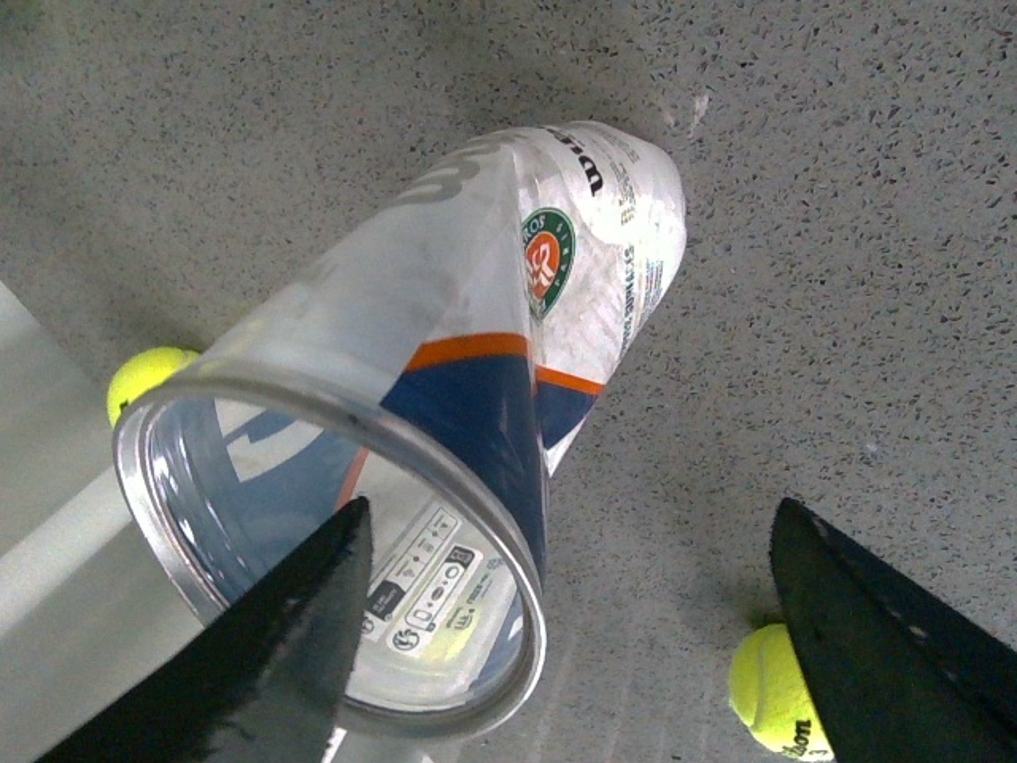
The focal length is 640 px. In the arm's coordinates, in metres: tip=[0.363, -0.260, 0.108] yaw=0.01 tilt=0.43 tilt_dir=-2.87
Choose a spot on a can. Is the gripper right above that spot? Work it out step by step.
Can: at (436, 350)
Spot straight below the gripper: (729, 185)
Error right in the picture ~ -0.024 m
Error up in the picture ~ 0.023 m (measured parallel to the ground, though from here the point appears below the landing spot)
Picture right, in the arm's axes = (cos(yaw), sin(yaw)) = (cos(0.01), sin(0.01)) = (1.000, 0.010)
Picture up, in the arm's axes = (-sin(yaw), cos(yaw)) = (-0.010, 1.000)
Move = error right * picture right + error up * picture up = -0.024 * (1.000, 0.010) + 0.023 * (-0.010, 1.000) = (-0.024, 0.023) m
Target = tip + move = (0.363, -0.260) + (-0.024, 0.023) = (0.339, -0.237) m
Length of the move = sqrt((-0.024)**2 + 0.023**2) = 0.033 m
Lined up (within 0.02 m)? 0.033 >= 0.02, so no
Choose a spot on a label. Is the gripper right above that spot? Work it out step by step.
Label: at (549, 237)
Spot straight below the gripper: (729, 185)
Error right in the picture ~ -0.032 m
Error up in the picture ~ 0.014 m (measured parallel to the ground, though from here the point appears below the landing spot)
Picture right, in the arm's axes = (cos(yaw), sin(yaw)) = (cos(0.01), sin(0.01)) = (1.000, 0.010)
Picture up, in the arm's axes = (-sin(yaw), cos(yaw)) = (-0.010, 1.000)
Move = error right * picture right + error up * picture up = -0.032 * (1.000, 0.010) + 0.014 * (-0.010, 1.000) = (-0.032, 0.014) m
Target = tip + move = (0.363, -0.260) + (-0.032, 0.014) = (0.331, -0.246) m
Length of the move = sqrt((-0.032)**2 + 0.014**2) = 0.035 m
Lined up (within 0.02 m)? 0.035 >= 0.02, so no
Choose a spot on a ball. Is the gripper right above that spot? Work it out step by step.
Ball: at (156, 364)
Spot straight below the gripper: (729, 185)
Error right in the picture ~ -0.289 m
Error up in the picture ~ -0.135 m
Picture right, in the arm's axes = (cos(yaw), sin(yaw)) = (cos(0.01), sin(0.01)) = (1.000, 0.010)
Picture up, in the arm's axes = (-sin(yaw), cos(yaw)) = (-0.010, 1.000)
Move = error right * picture right + error up * picture up = -0.289 * (1.000, 0.010) + (-0.135) * (-0.010, 1.000) = (-0.288, -0.138) m
Target = tip + move = (0.363, -0.260) + (-0.288, -0.138) = (0.075, -0.398) m
Length of the move = sqrt((-0.288)**2 + (-0.138)**2) = 0.319 m
Lined up (within 0.02 m)? 0.319 >= 0.02, so no
